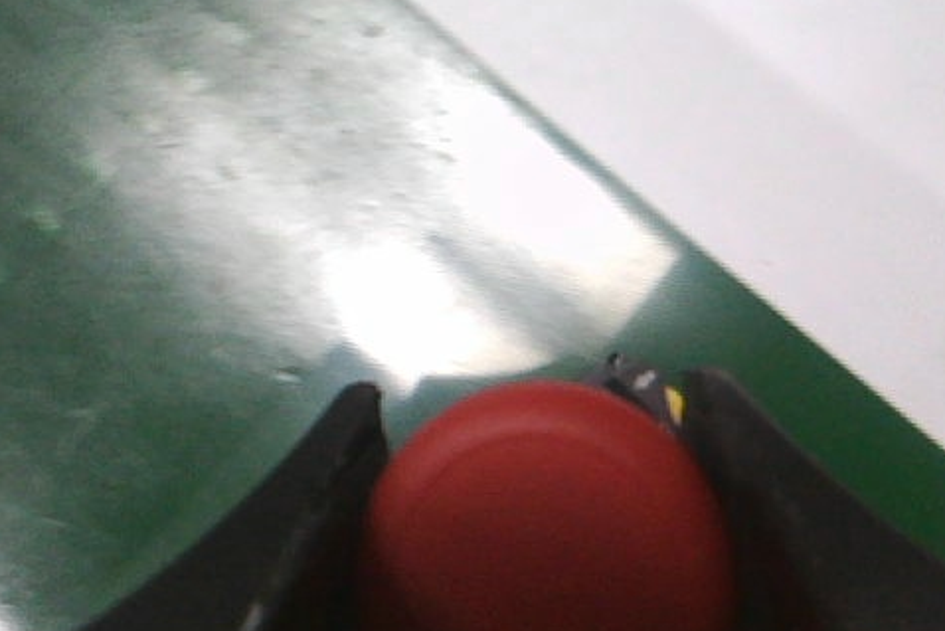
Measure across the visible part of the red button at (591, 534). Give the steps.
Physical span ≈ 3.4 cm
Endpoints: (366, 534), (724, 534)
Span in the image = 724 - 366 = 358 px
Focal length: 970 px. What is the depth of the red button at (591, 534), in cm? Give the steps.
Depth = focal length · physical span / span in the image = 970 · 3.4 / 358 = 9.2 cm
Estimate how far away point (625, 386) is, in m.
0.19
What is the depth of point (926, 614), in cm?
6.8
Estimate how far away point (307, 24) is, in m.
0.22
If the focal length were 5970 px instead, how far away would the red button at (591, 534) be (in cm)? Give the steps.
Depth = focal length · physical span / span in the image = 5970 · 3.4 / 358 = 56.7 cm
